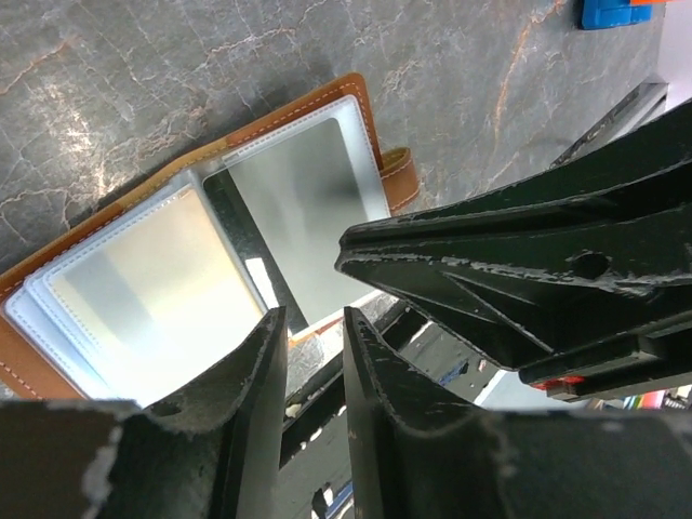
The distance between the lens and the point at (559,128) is 38.1 cm.
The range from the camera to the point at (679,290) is 12.9 cm.
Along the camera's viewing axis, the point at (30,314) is 12.8 cm out.
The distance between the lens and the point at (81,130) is 13.7 cm.
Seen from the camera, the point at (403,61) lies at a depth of 23.1 cm.
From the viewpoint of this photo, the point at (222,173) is 16.1 cm away.
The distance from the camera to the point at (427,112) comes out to 25.5 cm.
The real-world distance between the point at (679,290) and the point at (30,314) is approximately 18.0 cm.
